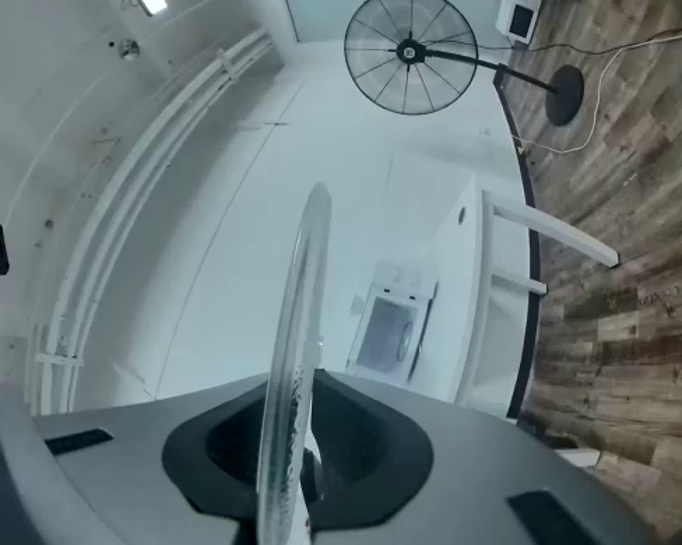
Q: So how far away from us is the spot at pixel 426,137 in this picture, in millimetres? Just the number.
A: 1389
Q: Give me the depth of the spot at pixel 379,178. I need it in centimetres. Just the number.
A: 131
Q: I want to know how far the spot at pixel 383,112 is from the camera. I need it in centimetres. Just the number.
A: 149
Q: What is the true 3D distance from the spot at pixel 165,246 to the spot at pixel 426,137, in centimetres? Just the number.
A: 218
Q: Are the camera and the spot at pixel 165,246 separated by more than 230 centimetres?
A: No
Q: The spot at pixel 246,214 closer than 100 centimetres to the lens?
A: No
